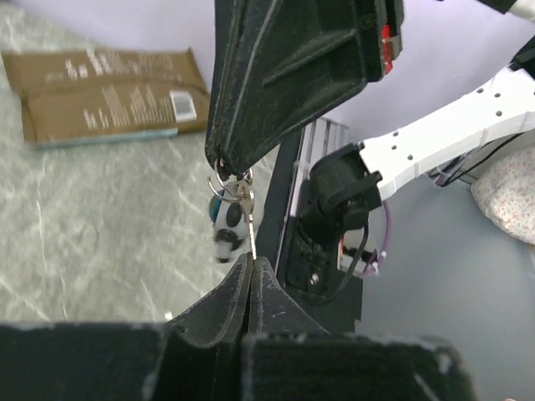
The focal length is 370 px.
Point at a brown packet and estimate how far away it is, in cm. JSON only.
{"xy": [34, 72], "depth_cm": 51.6}
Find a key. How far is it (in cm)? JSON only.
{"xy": [245, 188], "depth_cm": 14.4}
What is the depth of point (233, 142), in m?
0.133
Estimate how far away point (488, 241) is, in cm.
68.7
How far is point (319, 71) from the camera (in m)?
0.161
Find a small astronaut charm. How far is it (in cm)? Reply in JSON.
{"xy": [227, 214], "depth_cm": 14.9}
